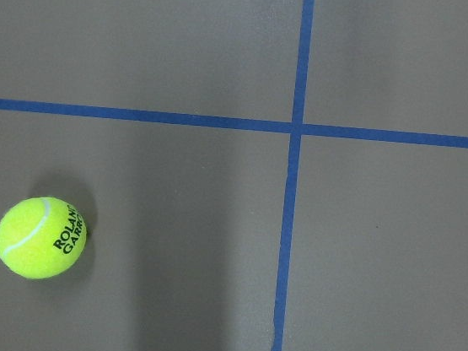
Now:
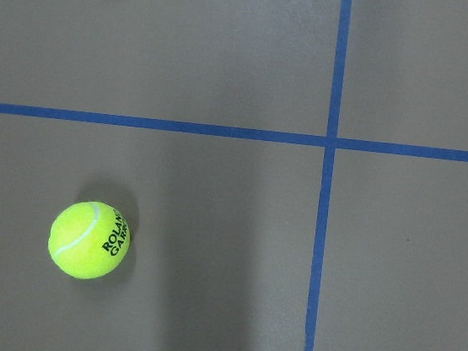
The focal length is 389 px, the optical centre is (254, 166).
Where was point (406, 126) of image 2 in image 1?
[373, 111]
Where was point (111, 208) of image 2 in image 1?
[65, 204]
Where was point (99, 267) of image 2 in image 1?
[52, 266]
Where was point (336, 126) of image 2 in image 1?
[302, 111]
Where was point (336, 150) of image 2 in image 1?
[302, 137]
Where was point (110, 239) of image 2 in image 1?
[63, 236]
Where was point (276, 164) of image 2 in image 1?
[240, 152]
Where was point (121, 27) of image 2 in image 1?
[72, 9]
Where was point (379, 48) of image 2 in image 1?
[345, 29]
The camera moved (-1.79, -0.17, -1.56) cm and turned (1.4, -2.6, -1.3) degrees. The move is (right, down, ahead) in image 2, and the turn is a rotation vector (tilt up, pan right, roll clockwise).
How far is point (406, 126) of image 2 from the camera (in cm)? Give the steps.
Match in image 1: (373, 111)
Lens distortion: small
Corrected for the turn = (373, 111) rotated by (-1.4, 2.6, 1.3) degrees = (393, 123)
Disparity in x = 393 - 406 = -13 px
Pixels from centre = 393 - 254 = 139 px
Depth = (focal length × move right - pixels from centre × move ahead) / disparity = (389 × (-1.79) - 139 × (-1.56)) / (-13) = (-696.31 - (-216.84)) / (-13) = -479.47 / (-13) = 36.9 cm
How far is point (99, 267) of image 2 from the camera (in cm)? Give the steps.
Match in image 1: (52, 266)
Lens distortion: small
Corrected for the turn = (52, 266) rotated by (-1.4, 2.6, 1.3) degrees = (70, 269)
Disparity in x = 70 - 99 = -29 px
Pixels from centre = 70 - 254 = -184 px
Depth = (focal length × move right - pixels from centre × move ahead) / disparity = (389 × (-1.79) - (-184) × (-1.56)) / (-29) = (-696.31 - 287.04) / (-29) = -983.35 / (-29) = 33.9 cm
